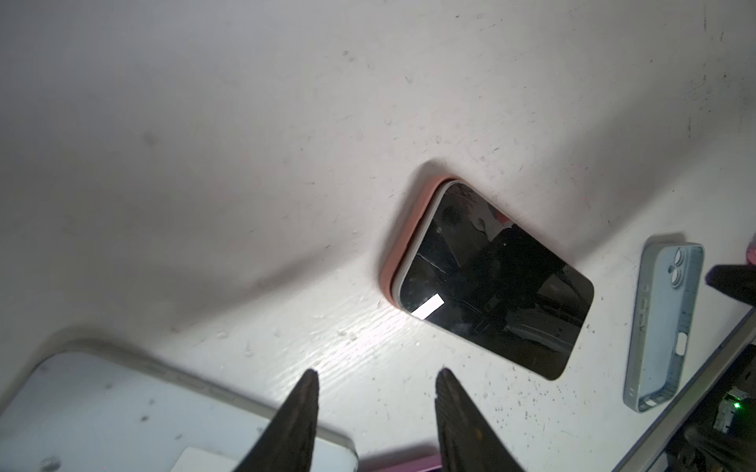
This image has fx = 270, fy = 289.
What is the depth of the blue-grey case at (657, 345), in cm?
24.4
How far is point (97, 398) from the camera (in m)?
0.102
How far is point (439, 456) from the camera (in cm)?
17.1
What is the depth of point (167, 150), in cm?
10.6
